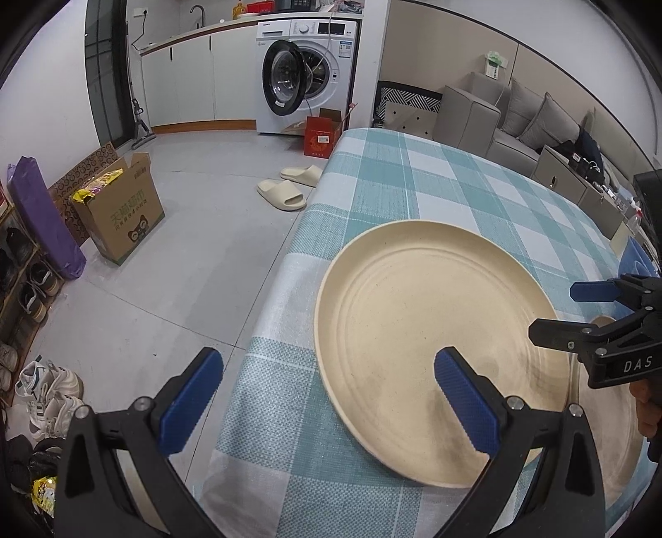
[INFO] the spot at x=346, y=478 camera depth: 10.1 cm.
[INFO] spatial distance the spot at x=219, y=275 to the spot at x=346, y=478: 74.9 cm.
[INFO] Euclidean distance the spot at x=387, y=463 to the spot at x=500, y=126: 215.2 cm.
[INFO] farther from camera (the spot at x=500, y=126 vs the spot at x=219, y=275): The spot at x=500, y=126.
[INFO] the spot at x=118, y=250 z distance from camera: 69.5 cm.
[INFO] camera proximity the spot at x=387, y=463 vs the spot at x=393, y=295: The spot at x=387, y=463.
[INFO] the spot at x=137, y=259 observed depth: 75.2 cm.
